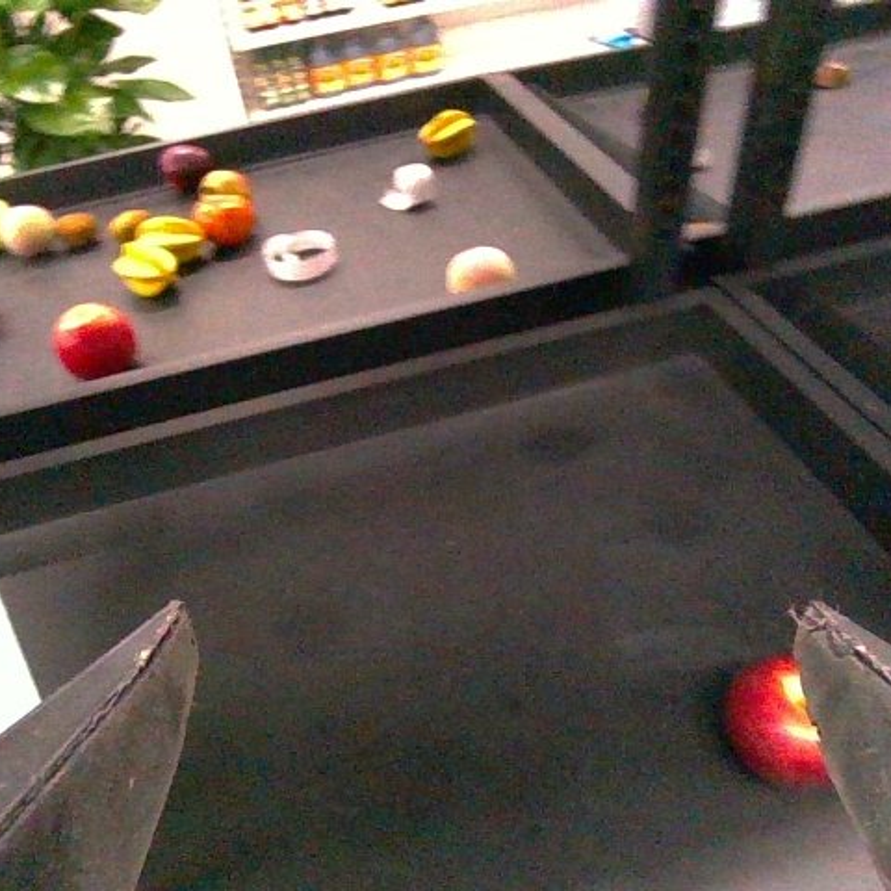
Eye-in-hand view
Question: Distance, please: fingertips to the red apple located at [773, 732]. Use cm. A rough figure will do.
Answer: 44 cm

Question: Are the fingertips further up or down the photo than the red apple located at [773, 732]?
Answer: up

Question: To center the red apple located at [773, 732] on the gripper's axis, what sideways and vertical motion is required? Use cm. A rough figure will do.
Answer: 21 cm right, 31 cm down

